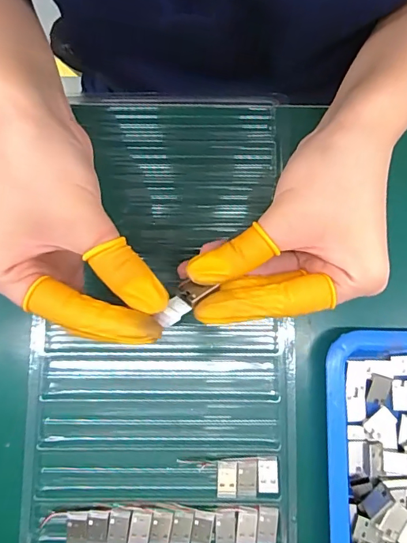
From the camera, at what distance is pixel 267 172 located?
0.986 feet

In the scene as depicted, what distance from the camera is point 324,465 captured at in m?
0.258

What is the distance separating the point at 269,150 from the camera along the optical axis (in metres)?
0.298

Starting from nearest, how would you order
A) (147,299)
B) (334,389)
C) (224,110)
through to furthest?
1. (147,299)
2. (334,389)
3. (224,110)

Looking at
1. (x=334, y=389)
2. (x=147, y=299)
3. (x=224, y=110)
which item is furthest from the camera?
(x=224, y=110)

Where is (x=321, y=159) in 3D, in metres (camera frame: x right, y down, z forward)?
(0.055, -0.052, 0.202)

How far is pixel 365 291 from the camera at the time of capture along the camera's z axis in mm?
206

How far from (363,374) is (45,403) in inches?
7.82

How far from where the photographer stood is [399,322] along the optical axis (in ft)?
0.977

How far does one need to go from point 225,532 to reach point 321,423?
0.086 m

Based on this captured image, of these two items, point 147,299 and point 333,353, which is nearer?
point 147,299

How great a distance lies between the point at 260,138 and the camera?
0.984 ft

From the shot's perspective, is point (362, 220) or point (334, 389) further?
point (334, 389)

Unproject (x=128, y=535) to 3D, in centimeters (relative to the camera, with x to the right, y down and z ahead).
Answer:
(-4.4, 15.5, 26.9)

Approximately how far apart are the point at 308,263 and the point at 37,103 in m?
0.151

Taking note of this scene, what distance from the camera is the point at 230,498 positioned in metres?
0.273

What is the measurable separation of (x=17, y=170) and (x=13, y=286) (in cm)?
5.1

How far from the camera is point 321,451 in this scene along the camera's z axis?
26.1 centimetres

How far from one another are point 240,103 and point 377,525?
276 mm

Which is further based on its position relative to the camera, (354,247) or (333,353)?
(333,353)

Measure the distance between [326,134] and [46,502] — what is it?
0.863ft

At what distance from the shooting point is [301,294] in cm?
20.4

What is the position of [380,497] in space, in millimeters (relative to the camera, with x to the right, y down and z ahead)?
(101, 129, 258)
